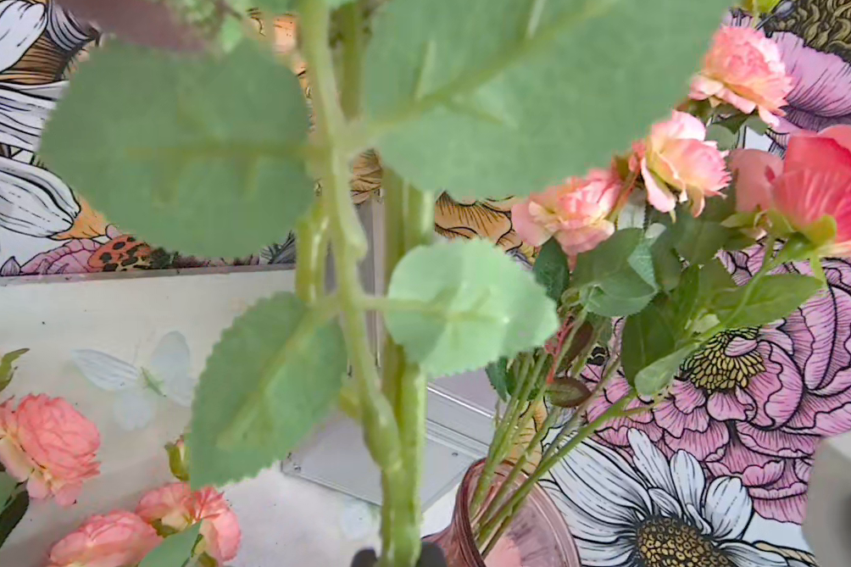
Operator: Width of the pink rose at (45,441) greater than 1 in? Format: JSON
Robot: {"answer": true}
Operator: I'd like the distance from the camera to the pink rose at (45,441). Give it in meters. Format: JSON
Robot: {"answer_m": 0.359}
